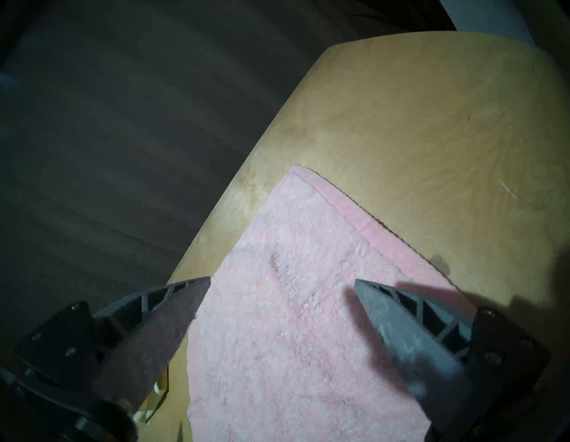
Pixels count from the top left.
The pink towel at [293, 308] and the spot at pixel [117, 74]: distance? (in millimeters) 1057 millimeters
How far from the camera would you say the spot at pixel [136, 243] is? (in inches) 44.2 inches
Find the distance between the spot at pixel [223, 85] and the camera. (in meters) 0.847 meters
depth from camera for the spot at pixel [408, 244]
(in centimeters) 14.8 centimeters
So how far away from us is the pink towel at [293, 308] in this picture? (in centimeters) 19.7 centimeters
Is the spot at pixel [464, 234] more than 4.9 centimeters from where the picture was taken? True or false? True
